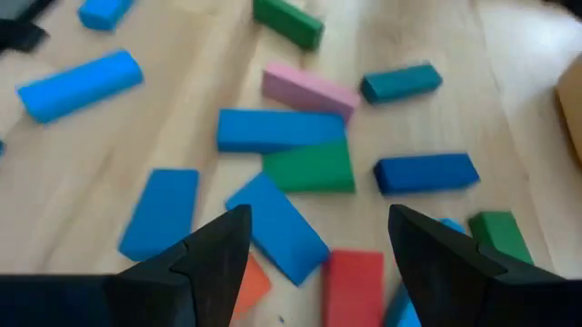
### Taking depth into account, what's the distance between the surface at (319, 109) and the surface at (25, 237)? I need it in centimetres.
19.6

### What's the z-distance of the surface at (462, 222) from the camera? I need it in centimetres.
20.2

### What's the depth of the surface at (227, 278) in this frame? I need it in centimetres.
8.0

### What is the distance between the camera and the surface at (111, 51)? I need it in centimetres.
24.1

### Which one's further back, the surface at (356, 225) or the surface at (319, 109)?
surface at (319, 109)

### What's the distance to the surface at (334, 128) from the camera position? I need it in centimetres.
21.1

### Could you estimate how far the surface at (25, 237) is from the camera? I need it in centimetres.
16.0

